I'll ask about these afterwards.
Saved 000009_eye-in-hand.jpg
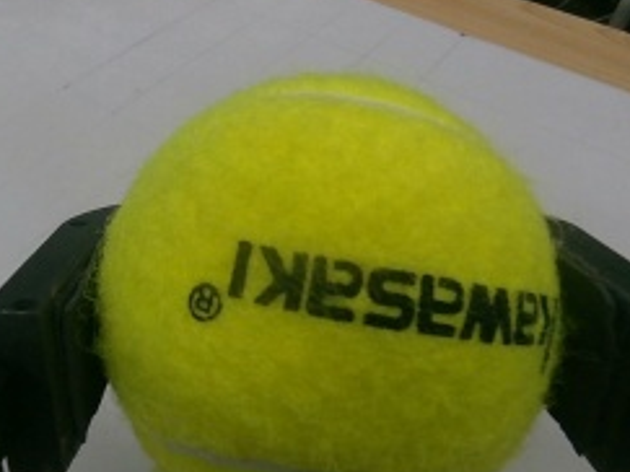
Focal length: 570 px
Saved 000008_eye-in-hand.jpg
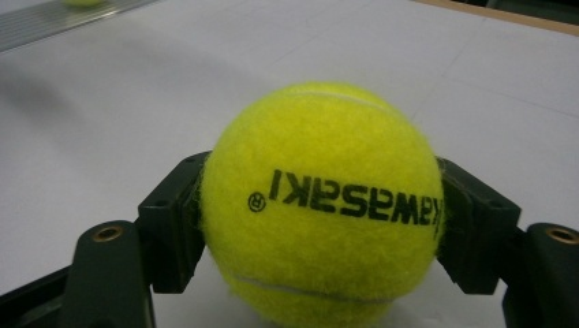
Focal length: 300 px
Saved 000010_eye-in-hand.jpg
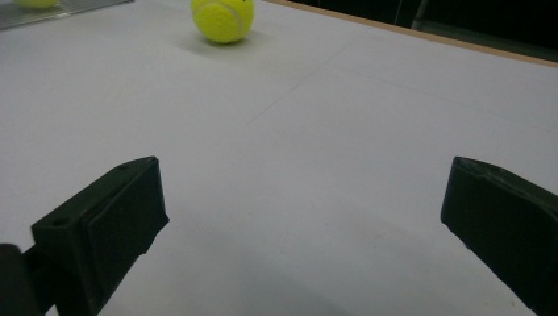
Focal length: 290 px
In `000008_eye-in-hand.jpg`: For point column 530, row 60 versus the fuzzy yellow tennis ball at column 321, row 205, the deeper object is point column 530, row 60.
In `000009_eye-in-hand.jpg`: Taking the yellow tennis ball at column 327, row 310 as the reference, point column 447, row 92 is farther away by 0.204 meters.
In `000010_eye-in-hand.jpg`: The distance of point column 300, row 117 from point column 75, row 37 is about 0.277 meters.
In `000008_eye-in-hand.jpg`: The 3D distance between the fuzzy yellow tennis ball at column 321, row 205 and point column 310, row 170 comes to 0.006 meters.
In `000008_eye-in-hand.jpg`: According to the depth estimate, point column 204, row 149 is 0.175 meters from the camera.
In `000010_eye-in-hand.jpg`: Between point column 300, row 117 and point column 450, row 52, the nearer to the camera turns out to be point column 300, row 117.
